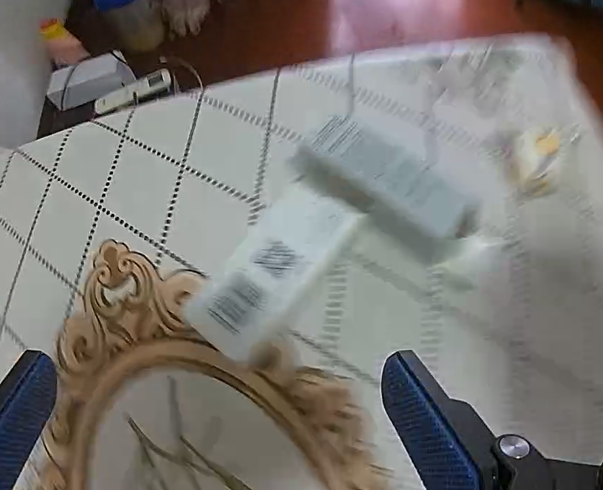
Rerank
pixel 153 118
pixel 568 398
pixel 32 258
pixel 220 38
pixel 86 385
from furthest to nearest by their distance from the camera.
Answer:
1. pixel 220 38
2. pixel 153 118
3. pixel 32 258
4. pixel 86 385
5. pixel 568 398

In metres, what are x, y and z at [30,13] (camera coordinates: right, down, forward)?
(-0.610, -0.549, 0.791)

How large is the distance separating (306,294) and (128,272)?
0.376 feet

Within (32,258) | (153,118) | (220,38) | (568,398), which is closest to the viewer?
(568,398)

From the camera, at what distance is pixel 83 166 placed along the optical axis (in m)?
0.31

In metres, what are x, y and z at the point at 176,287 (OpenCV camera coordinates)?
(-0.075, 0.026, 0.263)

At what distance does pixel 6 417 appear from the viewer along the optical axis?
0.07 meters

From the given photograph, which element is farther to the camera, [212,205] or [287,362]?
[212,205]

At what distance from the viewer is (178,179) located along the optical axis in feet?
0.96

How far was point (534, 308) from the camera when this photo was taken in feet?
0.78

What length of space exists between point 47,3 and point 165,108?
92.0cm

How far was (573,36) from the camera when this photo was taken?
86.9 cm

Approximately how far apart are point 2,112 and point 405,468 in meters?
0.86

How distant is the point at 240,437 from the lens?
225 millimetres

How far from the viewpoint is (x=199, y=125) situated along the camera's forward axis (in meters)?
0.31

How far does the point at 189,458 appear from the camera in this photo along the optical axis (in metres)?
0.22

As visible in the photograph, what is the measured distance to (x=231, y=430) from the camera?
22.7cm

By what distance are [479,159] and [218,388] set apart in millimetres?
218

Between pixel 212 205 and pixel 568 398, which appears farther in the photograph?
pixel 212 205

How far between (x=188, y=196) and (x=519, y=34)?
3.181 feet

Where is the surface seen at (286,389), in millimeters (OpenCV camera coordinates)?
(-6, 79, 234)

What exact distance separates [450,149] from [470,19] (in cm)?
84.3

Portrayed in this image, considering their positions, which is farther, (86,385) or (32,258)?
(32,258)
